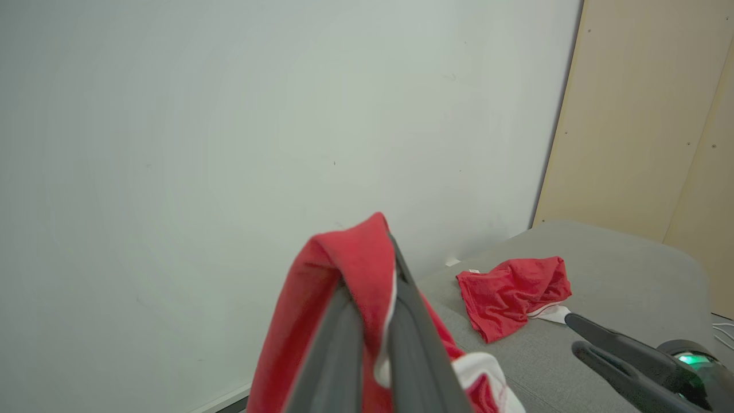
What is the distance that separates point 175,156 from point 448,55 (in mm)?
756

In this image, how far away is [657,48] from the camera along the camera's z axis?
0.986m

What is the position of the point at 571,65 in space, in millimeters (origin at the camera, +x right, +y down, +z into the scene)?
(902, -680, 1201)

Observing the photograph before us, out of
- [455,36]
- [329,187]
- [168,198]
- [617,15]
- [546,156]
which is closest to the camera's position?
[168,198]

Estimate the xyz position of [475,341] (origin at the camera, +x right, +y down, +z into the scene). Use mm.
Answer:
(194, 223, 502)

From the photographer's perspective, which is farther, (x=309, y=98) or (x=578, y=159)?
(x=578, y=159)

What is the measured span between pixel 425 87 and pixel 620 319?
0.711 m

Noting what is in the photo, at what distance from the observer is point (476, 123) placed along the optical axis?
3.266 feet

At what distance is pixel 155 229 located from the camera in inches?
18.55

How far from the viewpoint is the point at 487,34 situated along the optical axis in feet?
2.901

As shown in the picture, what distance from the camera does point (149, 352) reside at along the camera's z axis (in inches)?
20.21

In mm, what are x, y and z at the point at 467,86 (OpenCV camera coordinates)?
(321, -429, 899)

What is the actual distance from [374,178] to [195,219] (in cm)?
43.9

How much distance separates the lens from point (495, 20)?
34.83 inches

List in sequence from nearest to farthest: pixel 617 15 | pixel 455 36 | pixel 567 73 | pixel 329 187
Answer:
pixel 329 187, pixel 455 36, pixel 617 15, pixel 567 73

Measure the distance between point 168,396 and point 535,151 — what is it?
1.678 meters

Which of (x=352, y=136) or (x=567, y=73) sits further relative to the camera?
(x=567, y=73)

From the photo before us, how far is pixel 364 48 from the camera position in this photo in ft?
2.079

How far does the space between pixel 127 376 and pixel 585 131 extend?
1742mm

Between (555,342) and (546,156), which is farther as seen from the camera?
(546,156)

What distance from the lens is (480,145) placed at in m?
1.055

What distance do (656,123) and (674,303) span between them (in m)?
0.879

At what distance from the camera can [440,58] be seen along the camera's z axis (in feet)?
2.595
